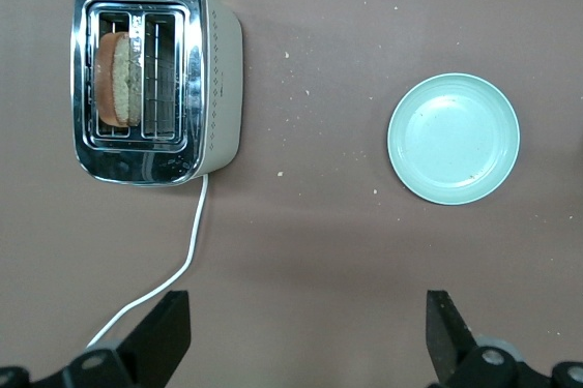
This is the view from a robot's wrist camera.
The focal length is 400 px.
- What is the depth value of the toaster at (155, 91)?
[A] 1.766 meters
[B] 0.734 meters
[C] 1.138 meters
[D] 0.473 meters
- D
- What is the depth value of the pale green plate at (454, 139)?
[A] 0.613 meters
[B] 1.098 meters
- A
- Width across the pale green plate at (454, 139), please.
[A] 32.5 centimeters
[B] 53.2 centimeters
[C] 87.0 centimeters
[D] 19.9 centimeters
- D
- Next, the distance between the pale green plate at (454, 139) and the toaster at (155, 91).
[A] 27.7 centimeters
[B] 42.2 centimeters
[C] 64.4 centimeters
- B
